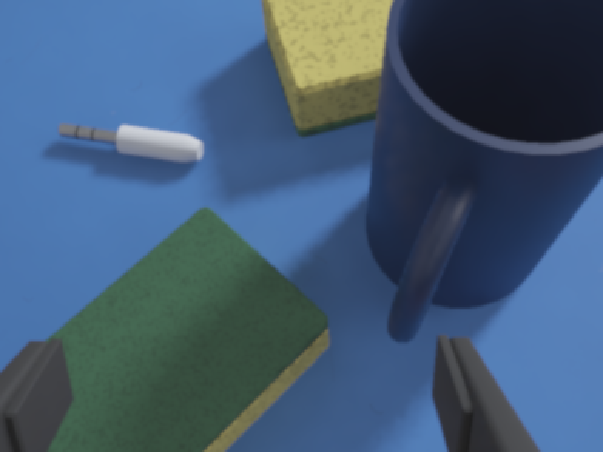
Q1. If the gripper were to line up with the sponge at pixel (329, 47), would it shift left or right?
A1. right

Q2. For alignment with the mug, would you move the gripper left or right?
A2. right

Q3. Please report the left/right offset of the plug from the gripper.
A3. 6.4 cm left

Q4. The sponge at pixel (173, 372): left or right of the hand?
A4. left

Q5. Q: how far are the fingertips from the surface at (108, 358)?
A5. about 12.6 cm

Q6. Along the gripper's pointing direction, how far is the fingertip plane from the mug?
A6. about 15.0 cm

